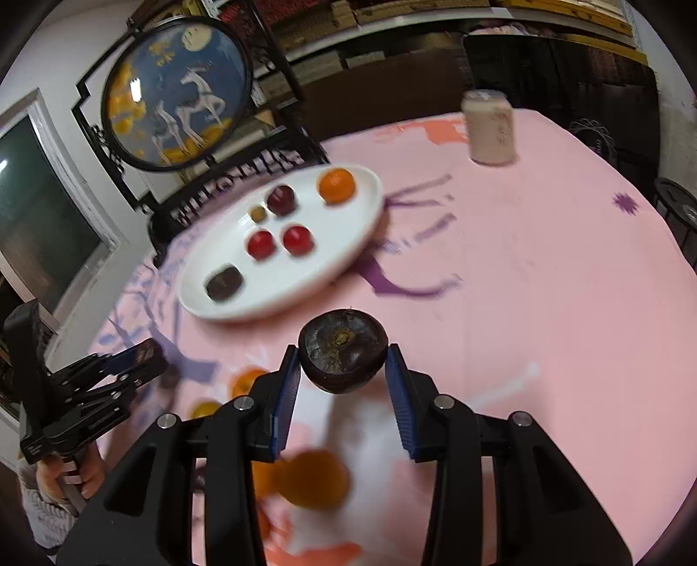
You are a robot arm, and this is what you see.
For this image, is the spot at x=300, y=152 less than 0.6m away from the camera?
yes
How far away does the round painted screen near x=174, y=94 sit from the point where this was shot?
0.306m
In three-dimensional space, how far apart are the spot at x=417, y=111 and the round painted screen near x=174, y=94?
0.886m
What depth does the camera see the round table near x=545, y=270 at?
0.159m
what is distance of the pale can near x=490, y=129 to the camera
0.239m
